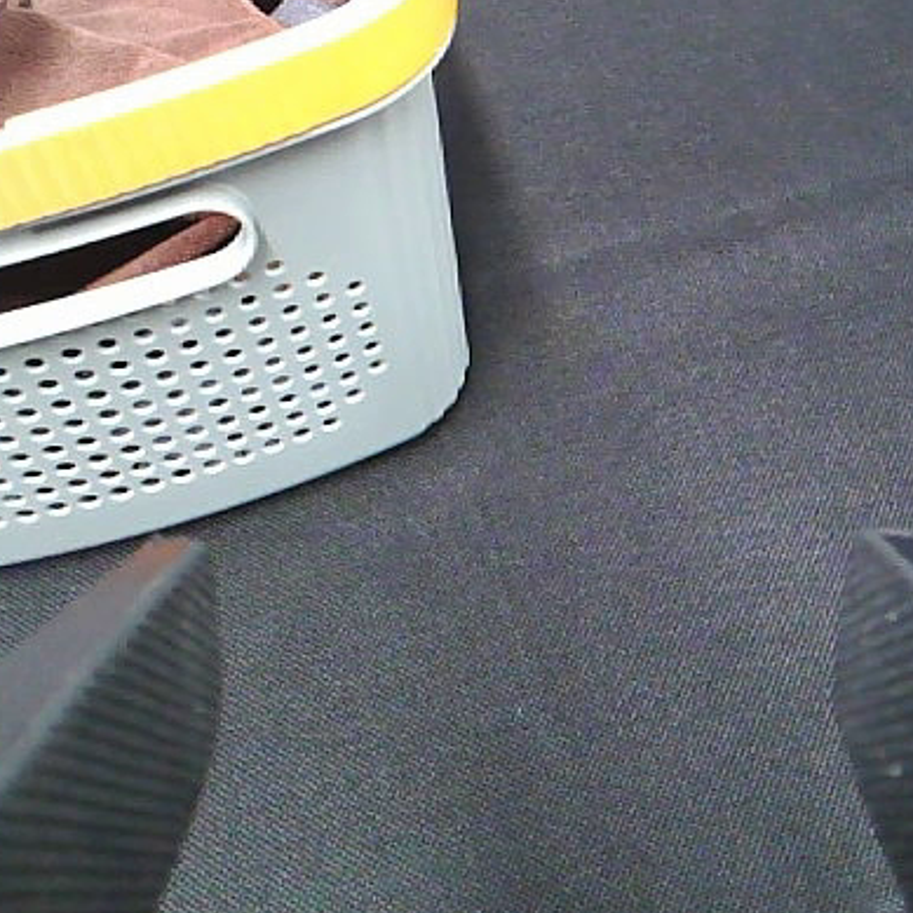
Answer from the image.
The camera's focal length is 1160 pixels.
Operator check: the grey perforated basket at column 130, row 390 left or right of TCP? Reply in plain English.

In the photo, the grey perforated basket at column 130, row 390 is found to the left of the gripper.

Along the approach axis only, how far from the fingertips to the grey perforated basket at column 130, row 390? Reply in plain English.

The grey perforated basket at column 130, row 390 lies ahead of the gripper tips, along the gripper axis, by 22.0 centimetres.

